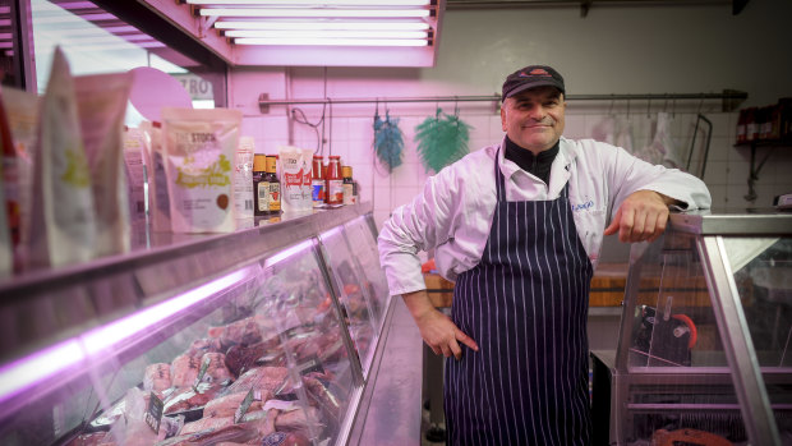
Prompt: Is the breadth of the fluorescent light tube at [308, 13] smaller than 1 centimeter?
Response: no

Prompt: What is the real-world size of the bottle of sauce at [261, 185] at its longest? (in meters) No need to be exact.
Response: 0.17 meters

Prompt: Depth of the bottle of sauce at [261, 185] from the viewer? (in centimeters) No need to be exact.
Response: 154 centimeters

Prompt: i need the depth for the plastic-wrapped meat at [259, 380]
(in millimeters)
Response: 1504 millimeters

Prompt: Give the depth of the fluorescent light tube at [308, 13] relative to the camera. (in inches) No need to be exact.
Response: 102 inches

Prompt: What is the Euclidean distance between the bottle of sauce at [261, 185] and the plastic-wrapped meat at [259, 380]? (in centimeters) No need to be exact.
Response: 53 centimeters

